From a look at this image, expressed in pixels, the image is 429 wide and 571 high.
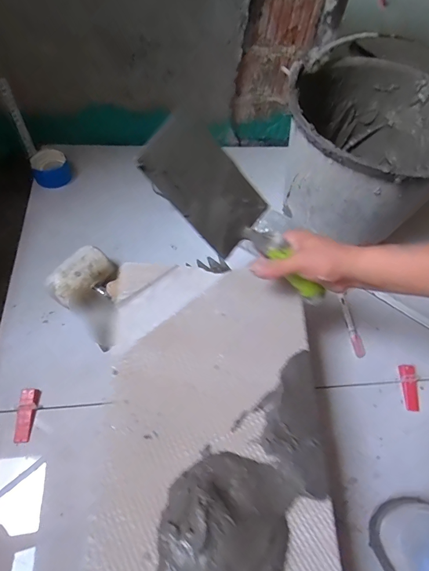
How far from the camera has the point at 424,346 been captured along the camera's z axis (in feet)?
2.172

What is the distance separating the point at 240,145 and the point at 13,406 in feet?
2.377

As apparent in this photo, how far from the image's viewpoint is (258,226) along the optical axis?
668 millimetres

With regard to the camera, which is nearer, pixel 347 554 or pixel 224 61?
pixel 347 554

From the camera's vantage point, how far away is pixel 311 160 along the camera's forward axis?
58.8cm

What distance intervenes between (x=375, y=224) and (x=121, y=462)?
1.796 ft

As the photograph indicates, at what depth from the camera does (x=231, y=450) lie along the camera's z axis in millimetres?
404

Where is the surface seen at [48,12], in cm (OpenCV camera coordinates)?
(-30.6, -50.4, 68.0)

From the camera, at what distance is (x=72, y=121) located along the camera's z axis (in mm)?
811

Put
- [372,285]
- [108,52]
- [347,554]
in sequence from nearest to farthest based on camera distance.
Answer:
[372,285], [347,554], [108,52]

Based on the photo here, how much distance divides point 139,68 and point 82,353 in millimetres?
561

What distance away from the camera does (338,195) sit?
608 millimetres

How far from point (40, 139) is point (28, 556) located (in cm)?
77.1

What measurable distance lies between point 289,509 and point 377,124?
707mm

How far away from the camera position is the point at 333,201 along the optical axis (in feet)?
2.050

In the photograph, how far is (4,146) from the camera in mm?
825

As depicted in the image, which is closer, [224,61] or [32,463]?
[32,463]

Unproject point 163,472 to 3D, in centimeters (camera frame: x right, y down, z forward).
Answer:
(-5.3, 19.7, 38.7)

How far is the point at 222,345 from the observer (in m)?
0.464

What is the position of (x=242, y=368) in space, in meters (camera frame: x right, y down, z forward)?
(0.035, 0.103, 0.455)

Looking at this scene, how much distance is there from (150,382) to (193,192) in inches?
9.17

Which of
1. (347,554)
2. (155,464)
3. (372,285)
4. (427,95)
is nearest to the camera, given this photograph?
(155,464)
